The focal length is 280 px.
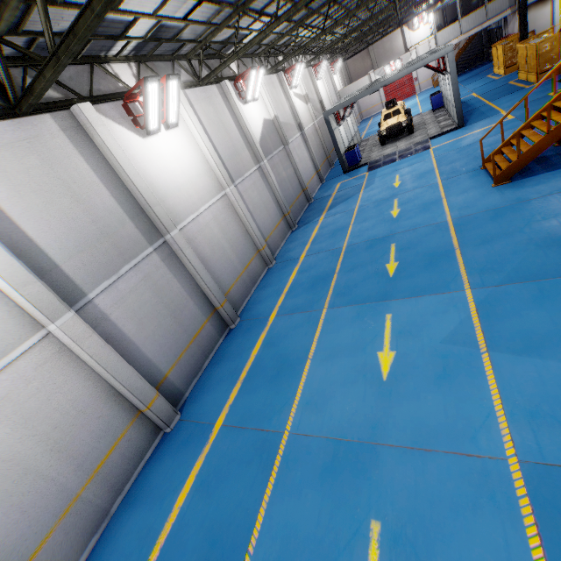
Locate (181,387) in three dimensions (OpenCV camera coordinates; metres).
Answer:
(-3.02, 3.23, 8.51)

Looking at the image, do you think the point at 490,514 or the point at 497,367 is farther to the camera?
the point at 497,367

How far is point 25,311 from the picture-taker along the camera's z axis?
5785 mm

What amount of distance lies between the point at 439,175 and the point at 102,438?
636 inches

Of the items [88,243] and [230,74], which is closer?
[88,243]

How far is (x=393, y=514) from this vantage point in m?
4.22

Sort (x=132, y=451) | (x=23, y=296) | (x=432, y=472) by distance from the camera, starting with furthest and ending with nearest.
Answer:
(x=132, y=451)
(x=23, y=296)
(x=432, y=472)

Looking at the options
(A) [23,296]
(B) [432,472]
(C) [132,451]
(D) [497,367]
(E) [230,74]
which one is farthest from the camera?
(E) [230,74]

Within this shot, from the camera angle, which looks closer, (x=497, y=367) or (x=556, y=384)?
(x=556, y=384)

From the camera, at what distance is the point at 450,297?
7.10 metres

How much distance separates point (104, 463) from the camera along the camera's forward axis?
6480 millimetres

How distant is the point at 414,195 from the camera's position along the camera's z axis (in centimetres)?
1289

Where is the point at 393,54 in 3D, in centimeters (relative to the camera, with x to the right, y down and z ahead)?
(1512, -3030, 3766)

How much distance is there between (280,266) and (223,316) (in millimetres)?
4115

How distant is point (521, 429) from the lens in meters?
4.34

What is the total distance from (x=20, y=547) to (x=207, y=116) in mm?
13720

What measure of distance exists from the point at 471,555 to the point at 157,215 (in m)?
9.71

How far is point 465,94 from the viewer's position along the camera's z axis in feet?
82.3

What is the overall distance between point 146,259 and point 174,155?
4.17 m

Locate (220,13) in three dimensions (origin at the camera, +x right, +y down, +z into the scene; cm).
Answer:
(-203, -902, 948)

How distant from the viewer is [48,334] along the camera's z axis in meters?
6.04

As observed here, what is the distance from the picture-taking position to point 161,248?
880 cm

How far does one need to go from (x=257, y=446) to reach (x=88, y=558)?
13.4ft
